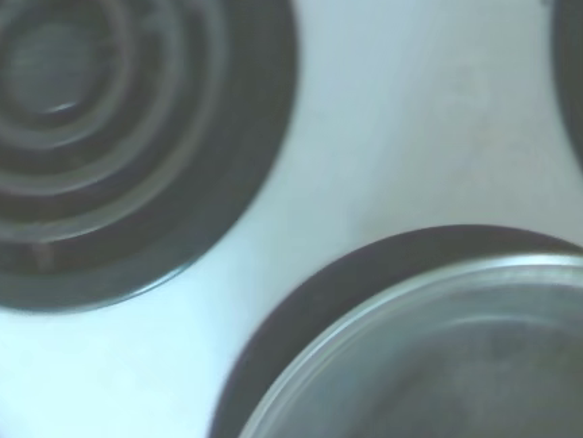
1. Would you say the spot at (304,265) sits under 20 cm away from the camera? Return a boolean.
False
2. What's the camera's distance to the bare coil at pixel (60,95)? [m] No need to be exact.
0.31 m
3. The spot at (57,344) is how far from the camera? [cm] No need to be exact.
30 cm
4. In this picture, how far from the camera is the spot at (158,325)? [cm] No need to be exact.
30 cm
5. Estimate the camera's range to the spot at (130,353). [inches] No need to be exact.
12 in
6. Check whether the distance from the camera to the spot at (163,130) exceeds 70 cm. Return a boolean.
False
